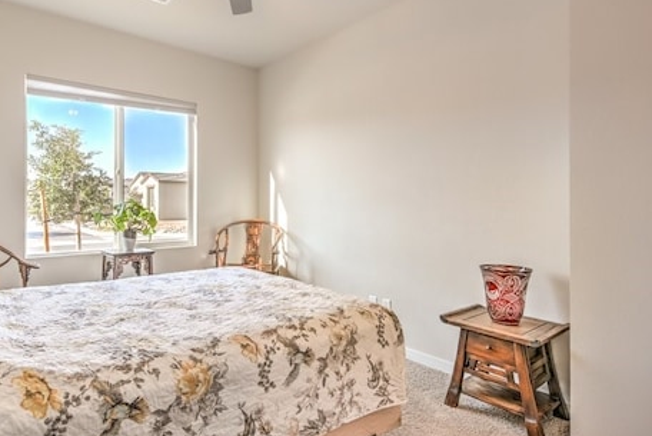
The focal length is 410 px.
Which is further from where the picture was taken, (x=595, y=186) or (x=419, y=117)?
(x=419, y=117)

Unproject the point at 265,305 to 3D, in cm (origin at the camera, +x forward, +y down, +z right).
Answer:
(175, 37, -27)

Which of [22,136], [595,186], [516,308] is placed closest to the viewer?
[595,186]

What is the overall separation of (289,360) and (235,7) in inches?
77.8

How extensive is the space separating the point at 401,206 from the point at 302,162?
1.26 m

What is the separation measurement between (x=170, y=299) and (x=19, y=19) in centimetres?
275

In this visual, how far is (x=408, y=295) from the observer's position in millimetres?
3155

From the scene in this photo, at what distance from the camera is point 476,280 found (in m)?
2.78

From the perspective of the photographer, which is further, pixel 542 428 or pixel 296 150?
pixel 296 150

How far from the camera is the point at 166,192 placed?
3982mm

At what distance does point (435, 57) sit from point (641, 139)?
1.48 meters

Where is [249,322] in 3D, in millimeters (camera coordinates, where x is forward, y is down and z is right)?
(1500, 382, -289)

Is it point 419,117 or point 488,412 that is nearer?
point 488,412

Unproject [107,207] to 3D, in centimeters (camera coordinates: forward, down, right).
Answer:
(356, -9, -202)

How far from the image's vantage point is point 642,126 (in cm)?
177

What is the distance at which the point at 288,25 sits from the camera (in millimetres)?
3378

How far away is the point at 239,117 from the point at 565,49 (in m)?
3.06

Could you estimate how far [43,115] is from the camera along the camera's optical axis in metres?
3.17

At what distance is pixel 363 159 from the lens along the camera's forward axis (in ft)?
11.2

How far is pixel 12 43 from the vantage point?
286cm

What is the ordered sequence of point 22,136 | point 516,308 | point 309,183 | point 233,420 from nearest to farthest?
point 233,420 → point 516,308 → point 22,136 → point 309,183

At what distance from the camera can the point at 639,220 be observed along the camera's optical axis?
179cm

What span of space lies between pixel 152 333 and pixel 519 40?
2.55m
